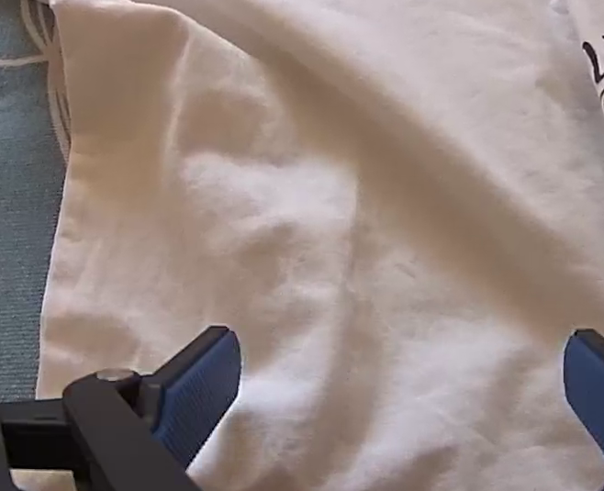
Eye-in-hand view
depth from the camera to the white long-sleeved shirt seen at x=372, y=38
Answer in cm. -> I'd say 22.9 centimetres.
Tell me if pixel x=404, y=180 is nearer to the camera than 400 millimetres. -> Yes.
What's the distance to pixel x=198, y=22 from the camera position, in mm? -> 233 millimetres, roughly.
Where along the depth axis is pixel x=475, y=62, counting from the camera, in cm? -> Approximately 22.6 centimetres.
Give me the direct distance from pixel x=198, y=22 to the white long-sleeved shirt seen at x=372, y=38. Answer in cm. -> About 6.2 centimetres.
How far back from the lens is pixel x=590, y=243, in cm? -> It's roughly 18.9 centimetres from the lens.
